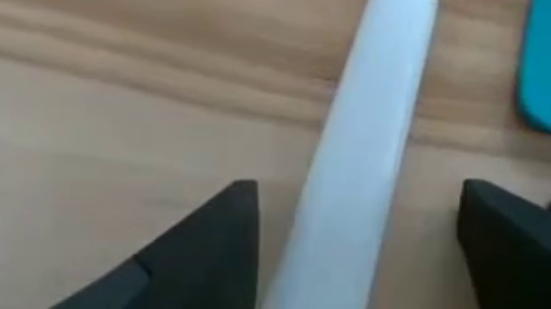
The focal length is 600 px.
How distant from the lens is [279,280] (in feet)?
0.345

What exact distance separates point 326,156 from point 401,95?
1.8 cm

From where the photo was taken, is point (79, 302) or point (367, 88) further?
point (367, 88)

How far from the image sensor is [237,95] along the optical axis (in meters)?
0.117

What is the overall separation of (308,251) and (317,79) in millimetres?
34

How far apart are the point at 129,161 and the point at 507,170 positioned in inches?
2.86

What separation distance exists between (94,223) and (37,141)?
20 millimetres

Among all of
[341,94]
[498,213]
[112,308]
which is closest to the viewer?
[112,308]

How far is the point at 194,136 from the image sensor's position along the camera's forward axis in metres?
0.117

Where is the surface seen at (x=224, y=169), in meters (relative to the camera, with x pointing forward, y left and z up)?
(0.116, 0.010, -0.003)

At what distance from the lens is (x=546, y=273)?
74 mm

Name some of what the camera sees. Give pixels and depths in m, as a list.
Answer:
- white-handled fork [361,145]: 0.106 m

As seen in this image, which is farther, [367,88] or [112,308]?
[367,88]

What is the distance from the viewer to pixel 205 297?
7.1 centimetres

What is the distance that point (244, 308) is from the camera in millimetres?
93

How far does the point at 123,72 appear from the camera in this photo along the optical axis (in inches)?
4.70

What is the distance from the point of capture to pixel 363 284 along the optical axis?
4.08 inches

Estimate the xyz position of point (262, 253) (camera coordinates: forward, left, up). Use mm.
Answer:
(113, 2, -18)
